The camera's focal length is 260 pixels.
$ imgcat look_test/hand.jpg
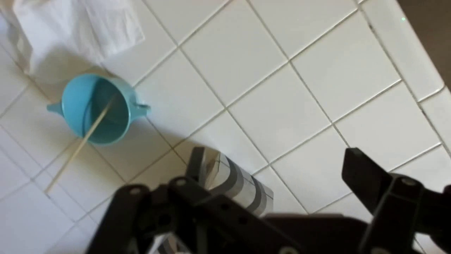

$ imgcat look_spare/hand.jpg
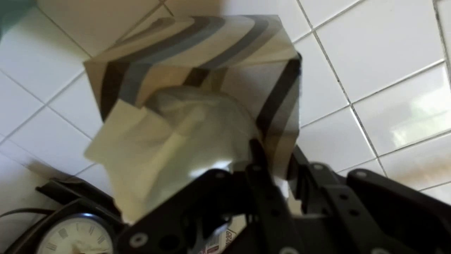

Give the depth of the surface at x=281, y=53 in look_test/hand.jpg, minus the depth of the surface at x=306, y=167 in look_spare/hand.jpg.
22.9cm.
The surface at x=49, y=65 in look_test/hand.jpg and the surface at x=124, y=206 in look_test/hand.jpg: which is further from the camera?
The surface at x=49, y=65 in look_test/hand.jpg.
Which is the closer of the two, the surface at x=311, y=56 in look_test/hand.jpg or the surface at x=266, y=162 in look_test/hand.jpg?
The surface at x=311, y=56 in look_test/hand.jpg.
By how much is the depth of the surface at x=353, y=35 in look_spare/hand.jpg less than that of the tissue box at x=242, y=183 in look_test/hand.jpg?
10.5cm.
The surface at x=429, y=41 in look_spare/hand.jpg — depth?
27.0cm.
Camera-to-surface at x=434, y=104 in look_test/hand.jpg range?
35.0cm.
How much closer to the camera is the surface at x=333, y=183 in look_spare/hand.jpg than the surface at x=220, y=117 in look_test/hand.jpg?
28.4cm.
